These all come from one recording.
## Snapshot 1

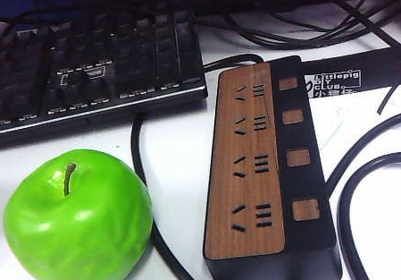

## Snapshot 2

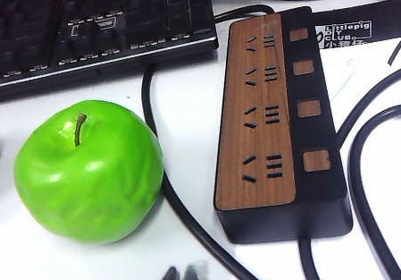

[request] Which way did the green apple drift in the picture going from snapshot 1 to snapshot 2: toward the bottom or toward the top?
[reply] toward the top
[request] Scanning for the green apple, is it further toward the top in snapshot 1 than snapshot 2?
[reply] no
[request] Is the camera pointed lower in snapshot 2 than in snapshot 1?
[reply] yes
